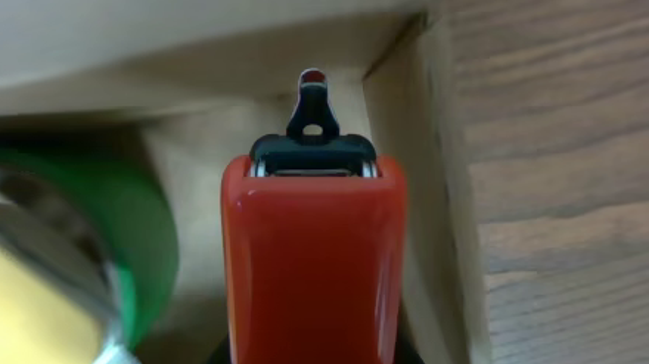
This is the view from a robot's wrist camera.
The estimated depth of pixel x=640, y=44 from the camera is 0.185 metres.
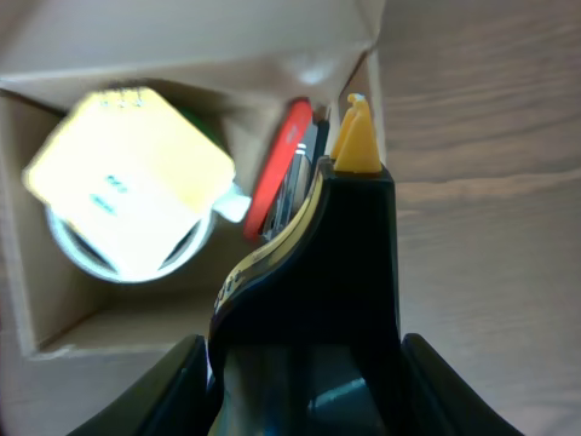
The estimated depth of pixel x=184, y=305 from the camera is 0.280 metres.
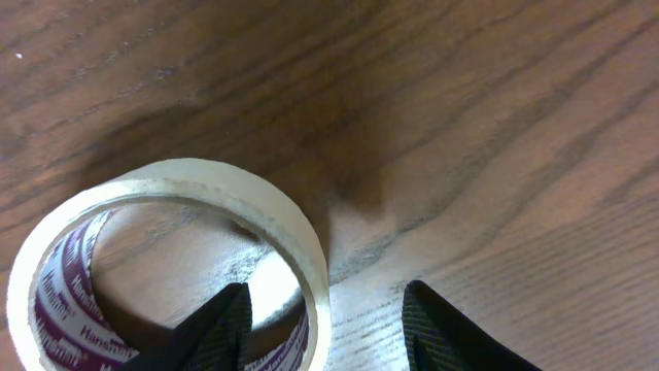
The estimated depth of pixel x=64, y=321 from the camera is 0.103 metres.
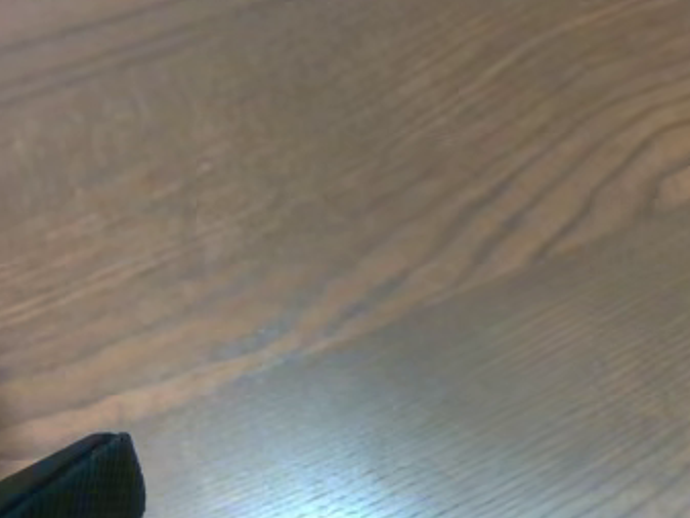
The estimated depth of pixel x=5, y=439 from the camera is 0.404 metres.
